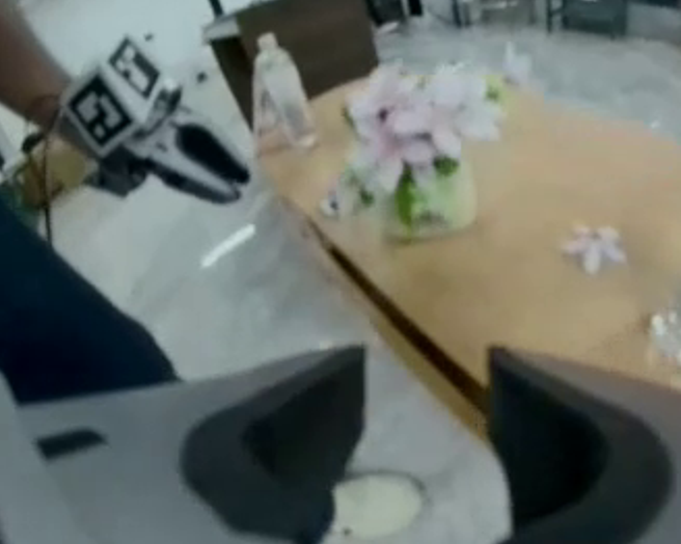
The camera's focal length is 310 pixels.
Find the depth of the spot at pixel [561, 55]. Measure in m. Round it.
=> It's about 1.50 meters away.
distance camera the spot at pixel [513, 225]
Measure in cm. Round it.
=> It's 32 centimeters away.
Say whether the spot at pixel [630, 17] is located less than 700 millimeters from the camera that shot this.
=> no
